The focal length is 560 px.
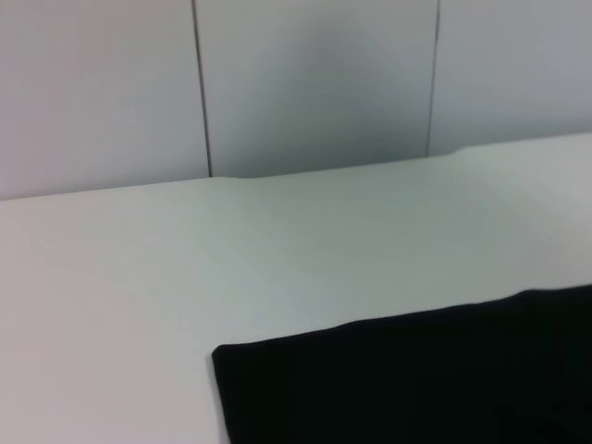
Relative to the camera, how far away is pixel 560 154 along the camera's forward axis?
0.838 m

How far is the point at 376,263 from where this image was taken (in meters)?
0.553

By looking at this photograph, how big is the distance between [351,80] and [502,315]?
43.5 centimetres

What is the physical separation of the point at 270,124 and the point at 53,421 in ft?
1.675

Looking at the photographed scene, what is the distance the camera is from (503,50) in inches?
33.07

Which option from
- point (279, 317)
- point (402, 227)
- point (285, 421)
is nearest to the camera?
point (285, 421)

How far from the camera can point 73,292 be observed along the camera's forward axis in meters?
0.514

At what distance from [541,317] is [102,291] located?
1.247 ft

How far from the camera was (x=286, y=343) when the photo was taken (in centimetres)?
44.0

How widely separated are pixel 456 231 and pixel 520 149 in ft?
1.061

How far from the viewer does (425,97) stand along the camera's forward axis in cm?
83.6

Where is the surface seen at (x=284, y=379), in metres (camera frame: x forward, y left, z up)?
(0.404, 0.004, -0.111)

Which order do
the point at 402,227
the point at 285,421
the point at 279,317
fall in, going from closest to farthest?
the point at 285,421, the point at 279,317, the point at 402,227

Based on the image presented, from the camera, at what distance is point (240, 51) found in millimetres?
735

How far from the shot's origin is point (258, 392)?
15.45 inches

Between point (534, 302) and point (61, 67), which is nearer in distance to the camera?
point (534, 302)

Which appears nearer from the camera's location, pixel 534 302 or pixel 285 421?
pixel 285 421

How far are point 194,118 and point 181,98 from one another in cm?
3.2

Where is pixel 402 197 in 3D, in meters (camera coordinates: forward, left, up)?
(0.699, -0.140, 0.034)

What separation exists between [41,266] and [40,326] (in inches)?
4.21

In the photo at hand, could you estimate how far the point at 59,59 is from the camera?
2.230ft

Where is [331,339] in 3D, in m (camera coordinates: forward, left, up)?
(0.445, -0.033, -0.090)
